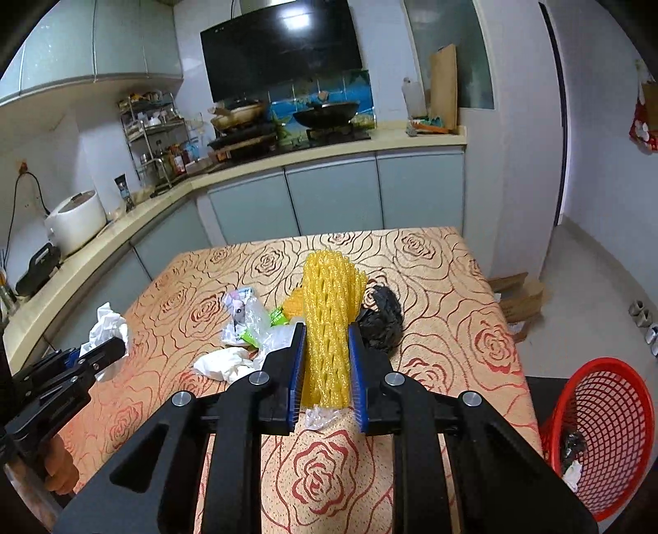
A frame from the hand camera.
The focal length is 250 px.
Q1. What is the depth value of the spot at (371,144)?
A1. Roughly 872 mm.

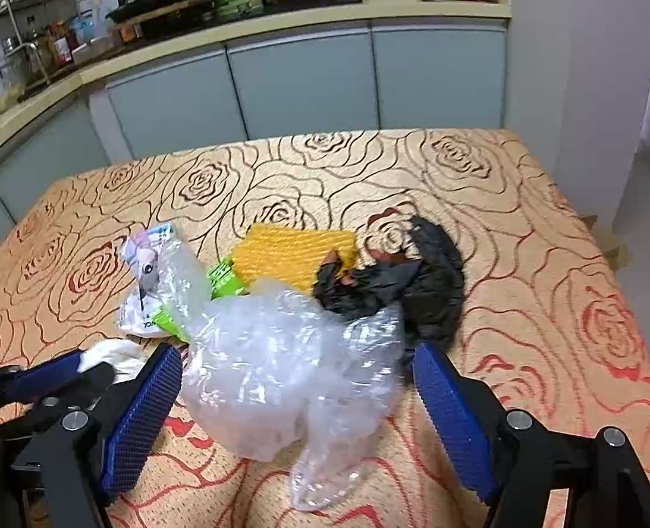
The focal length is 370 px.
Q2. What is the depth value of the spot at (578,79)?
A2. Roughly 582 mm.

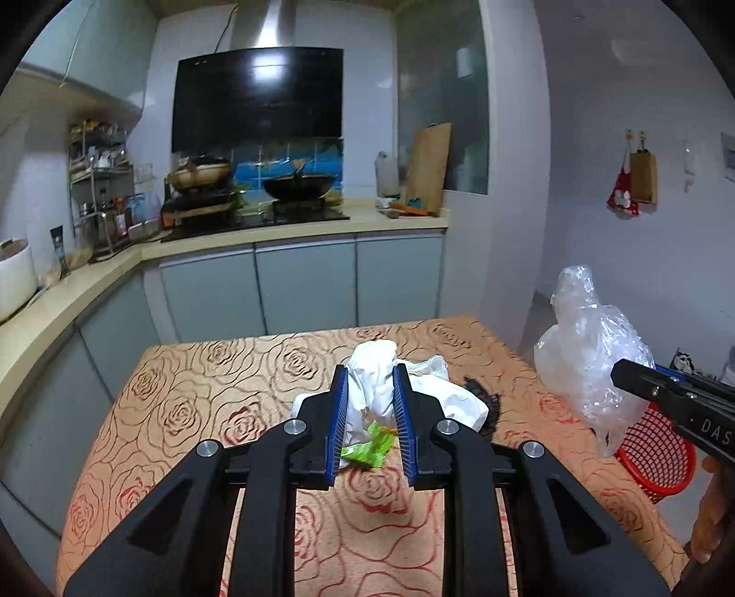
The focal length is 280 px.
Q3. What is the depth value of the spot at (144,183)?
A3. Roughly 1012 mm.

